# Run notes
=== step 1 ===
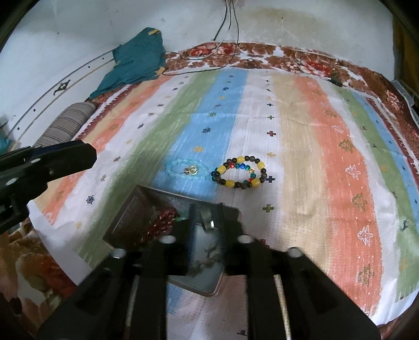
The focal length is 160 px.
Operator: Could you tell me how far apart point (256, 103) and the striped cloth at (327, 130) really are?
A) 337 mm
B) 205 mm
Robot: B
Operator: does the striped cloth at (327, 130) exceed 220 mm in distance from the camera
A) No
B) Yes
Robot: B
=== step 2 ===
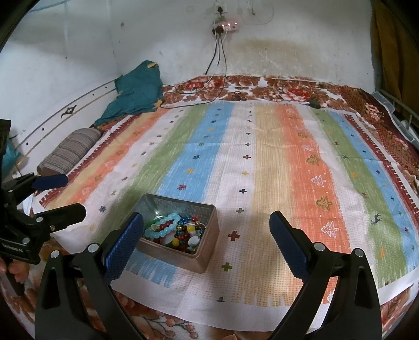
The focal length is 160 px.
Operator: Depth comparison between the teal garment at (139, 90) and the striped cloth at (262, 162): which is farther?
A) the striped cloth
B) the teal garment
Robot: B
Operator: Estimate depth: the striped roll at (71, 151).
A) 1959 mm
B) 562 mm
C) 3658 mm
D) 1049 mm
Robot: B
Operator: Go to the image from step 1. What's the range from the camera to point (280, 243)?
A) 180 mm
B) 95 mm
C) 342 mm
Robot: A
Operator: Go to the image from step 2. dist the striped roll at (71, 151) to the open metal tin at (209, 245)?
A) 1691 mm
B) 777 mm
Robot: B
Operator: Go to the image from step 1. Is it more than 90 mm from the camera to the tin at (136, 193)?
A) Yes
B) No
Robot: A
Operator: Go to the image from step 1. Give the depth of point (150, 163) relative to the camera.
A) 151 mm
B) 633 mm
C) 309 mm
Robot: C
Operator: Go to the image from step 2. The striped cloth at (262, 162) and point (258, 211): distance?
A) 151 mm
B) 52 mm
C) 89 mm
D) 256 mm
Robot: A
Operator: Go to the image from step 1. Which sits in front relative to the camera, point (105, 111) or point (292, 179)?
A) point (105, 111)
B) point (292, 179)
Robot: B
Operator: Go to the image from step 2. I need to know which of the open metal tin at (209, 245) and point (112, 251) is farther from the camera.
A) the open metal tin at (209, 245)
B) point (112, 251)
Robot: A
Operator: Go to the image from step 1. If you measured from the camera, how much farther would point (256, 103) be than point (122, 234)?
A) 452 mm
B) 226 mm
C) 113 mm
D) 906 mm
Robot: B
